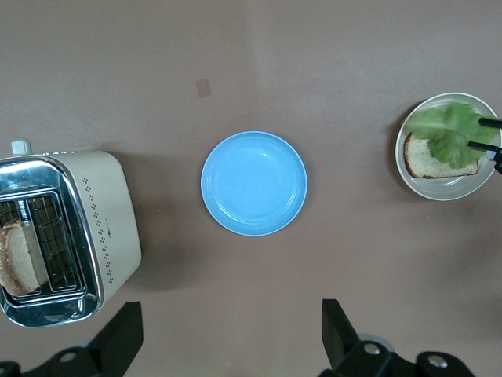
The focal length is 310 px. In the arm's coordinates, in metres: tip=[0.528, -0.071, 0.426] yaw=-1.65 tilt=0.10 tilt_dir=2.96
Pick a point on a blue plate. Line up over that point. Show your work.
Blue plate: at (253, 181)
Where the gripper would land: (250, 183)
Error right in the image ≈ 0.007 m
Error up in the image ≈ 0.004 m
Image right, in the arm's axes = (cos(yaw), sin(yaw)) = (cos(-1.65), sin(-1.65)) = (-0.079, -0.997)
Image up, in the arm's axes = (-sin(yaw), cos(yaw)) = (0.997, -0.079)
Move = error right × image right + error up × image up = 0.007 × (-0.079, -0.997) + 0.004 × (0.997, -0.079) = (0.003, -0.007) m
Target = tip + move = (0.528, -0.071) + (0.003, -0.007) = (0.531, -0.078) m
Distance to move = √(0.003² + (-0.007)²) = 0.008 m
Lined up already (within 0.02 m)? 0.008 < 0.02, so yes
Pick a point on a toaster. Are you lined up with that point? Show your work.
Toaster: at (68, 196)
Where the gripper would land: (250, 183)
Error right in the image ≈ -0.246 m
Error up in the image ≈ 0.012 m, after correcting for the viewing angle (in raw pixels, the point is below the landing spot)
Image right, in the arm's axes = (cos(yaw), sin(yaw)) = (cos(-1.65), sin(-1.65)) = (-0.079, -0.997)
Image up, in the arm's axes = (-sin(yaw), cos(yaw)) = (0.997, -0.079)
Move = error right × image right + error up × image up = -0.246 × (-0.079, -0.997) + 0.012 × (0.997, -0.079) = (0.031, 0.244) m
Target = tip + move = (0.528, -0.071) + (0.031, 0.244) = (0.559, 0.173) m
Distance to move = √(0.031² + 0.244²) = 0.246 m
Lined up (within 0.02 m)? 0.246 ≥ 0.02, so no
